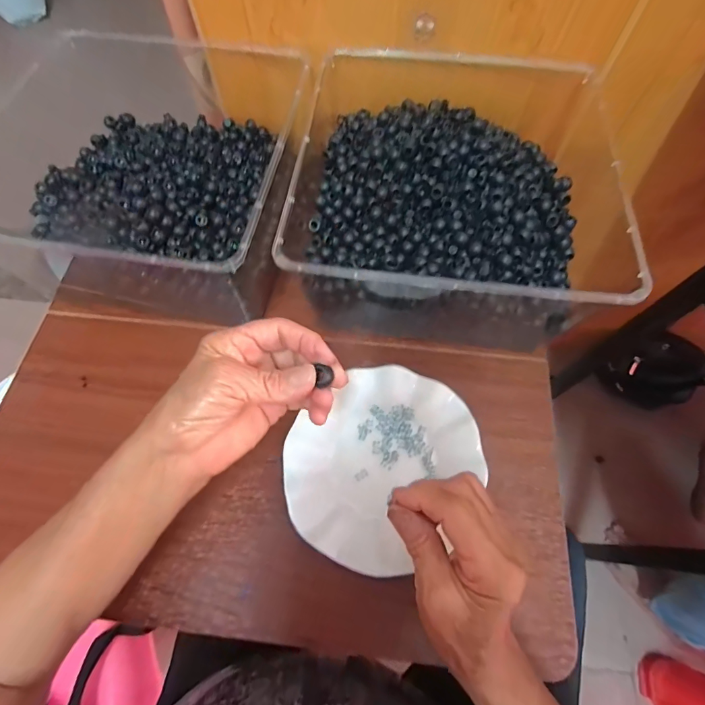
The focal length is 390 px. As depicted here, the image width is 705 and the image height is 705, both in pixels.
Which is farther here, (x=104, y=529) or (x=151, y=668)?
(x=151, y=668)

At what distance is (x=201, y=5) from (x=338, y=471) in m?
0.502

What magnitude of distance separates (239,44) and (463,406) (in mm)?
473

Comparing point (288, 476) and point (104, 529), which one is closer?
point (104, 529)

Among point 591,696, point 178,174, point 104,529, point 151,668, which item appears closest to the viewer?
point 104,529

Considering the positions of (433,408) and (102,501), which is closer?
(102,501)

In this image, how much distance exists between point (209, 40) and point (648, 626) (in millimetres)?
1169

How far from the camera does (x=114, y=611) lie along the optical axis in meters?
0.333

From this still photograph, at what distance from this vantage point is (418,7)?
393 millimetres

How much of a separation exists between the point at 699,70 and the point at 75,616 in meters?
0.757

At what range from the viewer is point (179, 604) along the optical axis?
33.9cm

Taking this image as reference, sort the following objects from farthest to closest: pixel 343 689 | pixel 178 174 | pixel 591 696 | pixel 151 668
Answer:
pixel 591 696
pixel 151 668
pixel 178 174
pixel 343 689

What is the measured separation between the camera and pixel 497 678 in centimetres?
22.3

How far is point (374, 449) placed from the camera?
1.257ft

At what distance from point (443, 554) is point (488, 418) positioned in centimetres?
19.9

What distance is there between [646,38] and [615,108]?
0.075m

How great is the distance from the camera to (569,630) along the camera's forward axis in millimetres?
327

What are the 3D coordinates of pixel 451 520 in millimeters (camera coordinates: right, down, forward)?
(57, 97, 224)

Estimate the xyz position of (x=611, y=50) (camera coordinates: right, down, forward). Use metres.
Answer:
(0.280, -0.326, 0.419)

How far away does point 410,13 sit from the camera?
1.310 ft

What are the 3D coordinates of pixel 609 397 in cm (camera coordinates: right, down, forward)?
(60.0, 10.5, 90.5)

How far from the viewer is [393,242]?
38.8 centimetres

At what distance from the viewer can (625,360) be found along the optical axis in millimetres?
907
